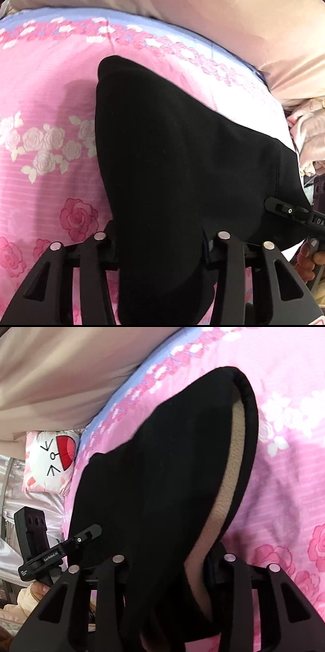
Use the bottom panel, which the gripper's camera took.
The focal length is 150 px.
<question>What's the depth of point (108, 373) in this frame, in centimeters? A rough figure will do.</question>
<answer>~35 centimeters.</answer>
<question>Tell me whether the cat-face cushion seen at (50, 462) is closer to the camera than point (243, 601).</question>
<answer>Nope.</answer>
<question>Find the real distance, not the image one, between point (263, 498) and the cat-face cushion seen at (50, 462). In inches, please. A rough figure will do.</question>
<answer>~33 inches.</answer>
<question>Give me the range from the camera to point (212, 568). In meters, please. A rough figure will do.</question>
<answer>~0.07 meters.</answer>
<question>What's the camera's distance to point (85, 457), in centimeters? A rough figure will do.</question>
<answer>~52 centimeters.</answer>
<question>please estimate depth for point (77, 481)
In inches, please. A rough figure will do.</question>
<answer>~22 inches.</answer>
